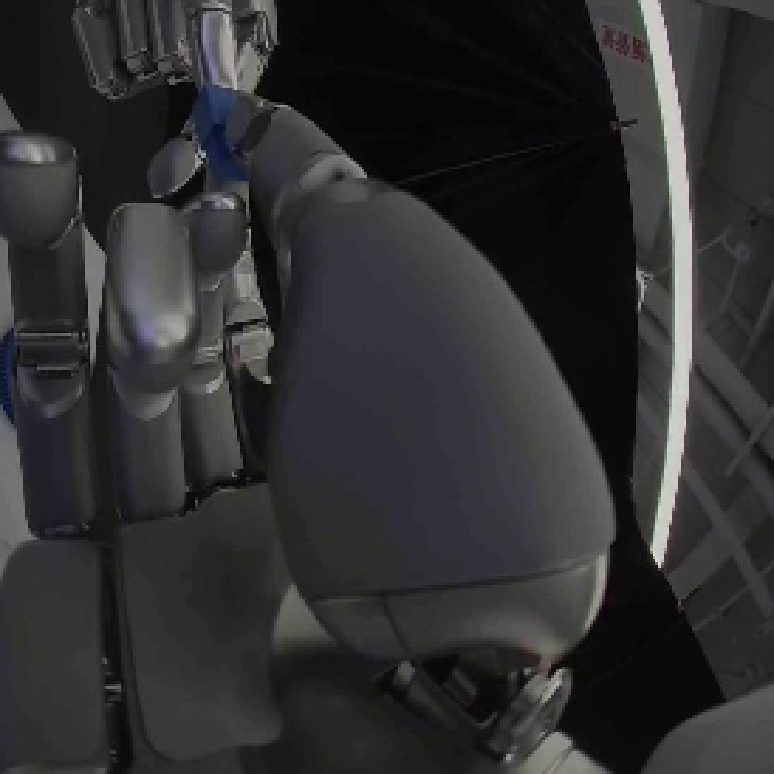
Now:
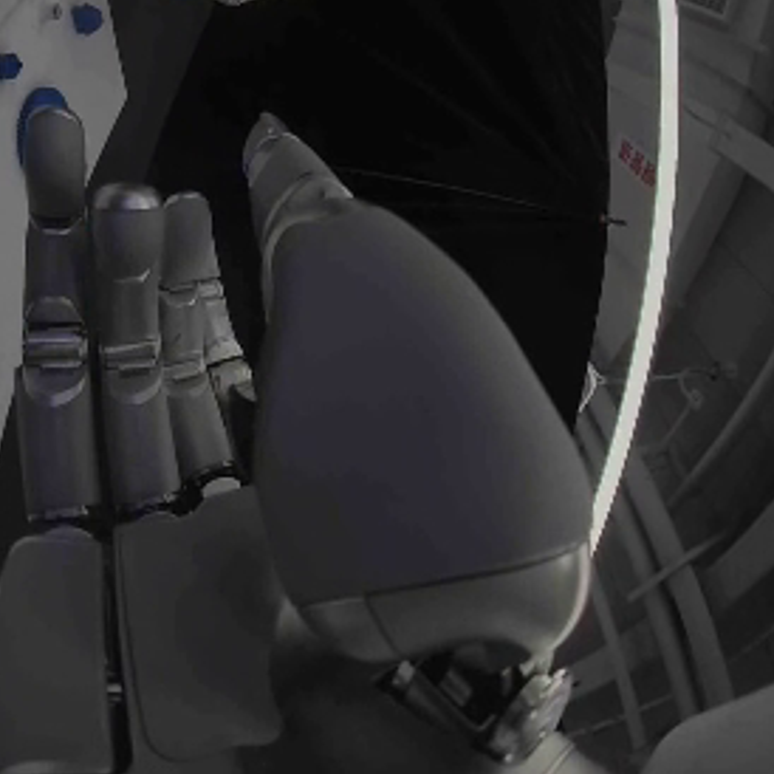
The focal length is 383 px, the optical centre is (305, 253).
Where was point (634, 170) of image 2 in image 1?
[622, 52]
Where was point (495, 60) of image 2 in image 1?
[467, 18]
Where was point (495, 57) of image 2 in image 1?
[467, 15]
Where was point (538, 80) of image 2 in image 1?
[514, 18]
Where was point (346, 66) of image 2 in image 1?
[320, 93]
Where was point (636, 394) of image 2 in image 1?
[686, 277]
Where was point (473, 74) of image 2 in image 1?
[449, 43]
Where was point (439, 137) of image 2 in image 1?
[433, 122]
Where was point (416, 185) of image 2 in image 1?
[424, 181]
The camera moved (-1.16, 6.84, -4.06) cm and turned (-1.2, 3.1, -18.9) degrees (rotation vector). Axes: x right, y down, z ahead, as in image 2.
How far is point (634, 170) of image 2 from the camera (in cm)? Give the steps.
In image 1: (622, 52)
Lens distortion: too large to triangulate
Depth ~ 215.2 cm
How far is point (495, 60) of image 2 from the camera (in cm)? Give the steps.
In image 1: (467, 18)
Lens distortion: too large to triangulate
Depth ~ 84.2 cm
